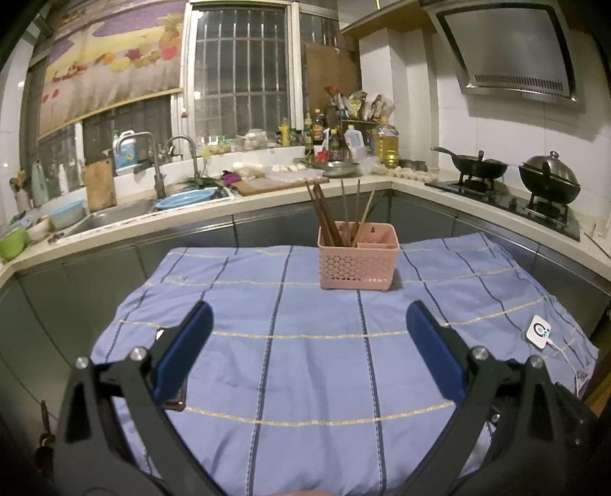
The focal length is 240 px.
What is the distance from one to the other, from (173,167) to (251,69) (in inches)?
33.73

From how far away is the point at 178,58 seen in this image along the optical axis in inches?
34.66

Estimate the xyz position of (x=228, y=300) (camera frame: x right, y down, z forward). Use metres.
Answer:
(-0.167, 0.122, 0.456)

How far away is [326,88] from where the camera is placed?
1.244 meters

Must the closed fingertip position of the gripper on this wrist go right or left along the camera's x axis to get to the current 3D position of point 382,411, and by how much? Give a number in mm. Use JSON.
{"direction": "right", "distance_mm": 100}

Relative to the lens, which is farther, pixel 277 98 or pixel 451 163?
pixel 277 98

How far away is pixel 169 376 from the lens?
67 mm

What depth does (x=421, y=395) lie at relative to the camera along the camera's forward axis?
25.9 centimetres

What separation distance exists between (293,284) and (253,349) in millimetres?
192

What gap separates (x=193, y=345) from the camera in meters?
0.089

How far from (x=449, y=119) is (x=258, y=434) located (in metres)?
1.637

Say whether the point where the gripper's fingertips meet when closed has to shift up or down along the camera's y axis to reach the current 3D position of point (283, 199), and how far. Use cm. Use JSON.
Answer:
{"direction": "up", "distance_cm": 18.8}

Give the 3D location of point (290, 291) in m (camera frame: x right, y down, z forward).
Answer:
(-0.041, 0.107, 0.488)

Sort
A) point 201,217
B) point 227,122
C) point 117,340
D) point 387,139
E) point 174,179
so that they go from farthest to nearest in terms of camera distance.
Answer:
point 227,122 → point 387,139 → point 174,179 → point 201,217 → point 117,340

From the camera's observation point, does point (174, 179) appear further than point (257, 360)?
Yes

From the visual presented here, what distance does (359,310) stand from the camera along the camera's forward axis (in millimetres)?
434

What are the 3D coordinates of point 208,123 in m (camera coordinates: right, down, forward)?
(-0.630, -0.737, 1.242)

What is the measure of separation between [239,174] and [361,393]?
110.8cm

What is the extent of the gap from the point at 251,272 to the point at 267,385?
30.4 cm

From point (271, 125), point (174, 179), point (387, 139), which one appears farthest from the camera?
point (271, 125)

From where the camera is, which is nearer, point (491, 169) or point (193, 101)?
point (491, 169)

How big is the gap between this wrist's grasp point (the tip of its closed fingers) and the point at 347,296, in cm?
36.0

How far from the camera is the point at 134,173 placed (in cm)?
96.0

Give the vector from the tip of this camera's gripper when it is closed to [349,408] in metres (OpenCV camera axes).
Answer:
(0.055, 0.192, 0.127)

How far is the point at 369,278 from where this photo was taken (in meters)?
0.476

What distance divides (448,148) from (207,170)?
143.2 centimetres

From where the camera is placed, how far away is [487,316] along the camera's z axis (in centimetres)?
36.8
